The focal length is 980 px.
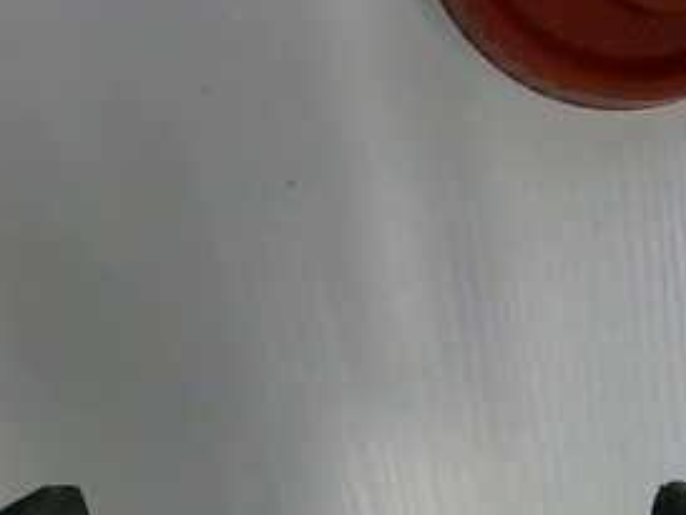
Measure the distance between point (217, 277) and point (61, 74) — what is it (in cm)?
6.7

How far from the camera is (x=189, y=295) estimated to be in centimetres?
27.3

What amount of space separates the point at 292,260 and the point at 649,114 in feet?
0.35

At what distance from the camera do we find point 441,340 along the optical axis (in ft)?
0.91

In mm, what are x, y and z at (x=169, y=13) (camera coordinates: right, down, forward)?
(-46, -64, 270)

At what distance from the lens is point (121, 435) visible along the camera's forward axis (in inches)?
10.76

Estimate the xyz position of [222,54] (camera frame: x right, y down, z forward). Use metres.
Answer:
(-0.032, -0.053, 0.271)

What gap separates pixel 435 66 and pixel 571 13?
0.123ft

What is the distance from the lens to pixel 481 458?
10.98 inches

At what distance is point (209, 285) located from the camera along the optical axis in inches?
10.74

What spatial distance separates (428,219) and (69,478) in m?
0.12

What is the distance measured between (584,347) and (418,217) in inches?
2.39

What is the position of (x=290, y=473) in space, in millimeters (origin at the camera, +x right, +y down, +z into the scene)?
(-15, 62, 276)

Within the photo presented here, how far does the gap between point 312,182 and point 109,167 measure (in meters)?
0.06

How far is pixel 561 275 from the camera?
0.28m

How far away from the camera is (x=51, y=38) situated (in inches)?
10.57

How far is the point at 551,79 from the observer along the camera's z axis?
263 mm

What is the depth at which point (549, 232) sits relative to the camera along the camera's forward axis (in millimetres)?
277
